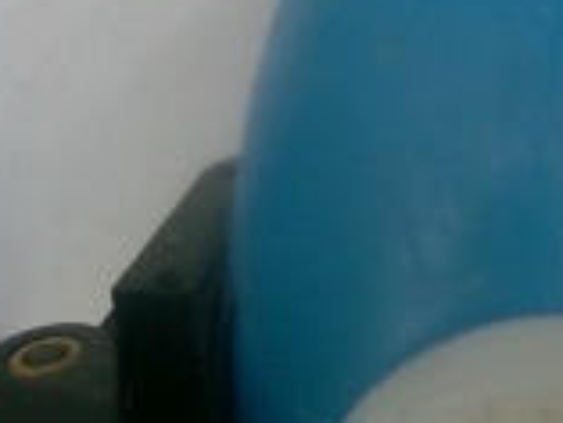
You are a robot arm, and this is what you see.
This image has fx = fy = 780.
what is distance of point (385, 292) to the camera 2.8in, roughly.
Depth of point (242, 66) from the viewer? 9.5in, roughly.
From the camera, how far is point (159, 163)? It's roughly 10.2in from the lens.
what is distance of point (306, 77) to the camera Estimated at 3.2in.
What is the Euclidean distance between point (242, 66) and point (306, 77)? I'd say 6.5in.
